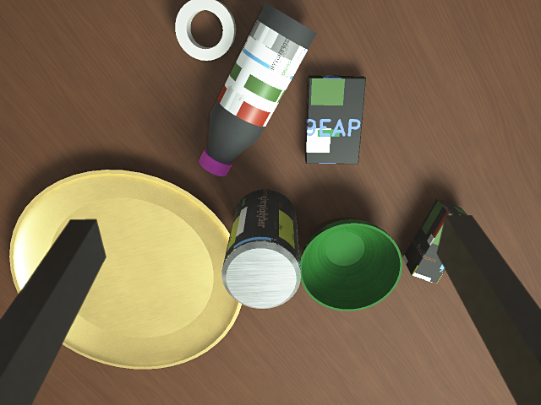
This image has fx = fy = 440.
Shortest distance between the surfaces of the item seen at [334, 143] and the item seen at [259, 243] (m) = 0.04
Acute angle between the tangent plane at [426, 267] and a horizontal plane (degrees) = 0
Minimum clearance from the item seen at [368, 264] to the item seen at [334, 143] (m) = 0.06
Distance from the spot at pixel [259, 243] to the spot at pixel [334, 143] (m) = 0.14
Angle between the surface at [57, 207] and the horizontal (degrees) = 20
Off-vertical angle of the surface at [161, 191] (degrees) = 67
